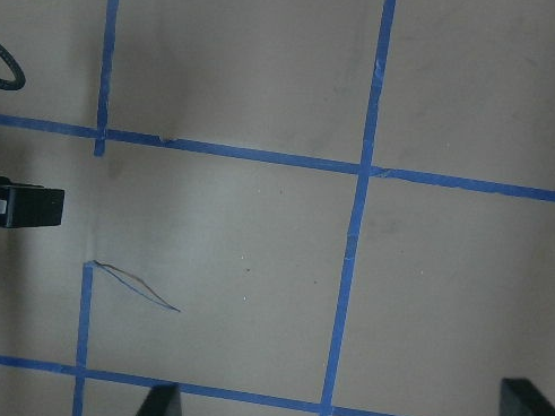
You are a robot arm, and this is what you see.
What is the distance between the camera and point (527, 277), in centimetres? 48 cm.
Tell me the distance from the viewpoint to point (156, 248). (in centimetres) 51 cm.
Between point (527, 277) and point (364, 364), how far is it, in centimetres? 17 cm.
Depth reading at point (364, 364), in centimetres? 51 cm.
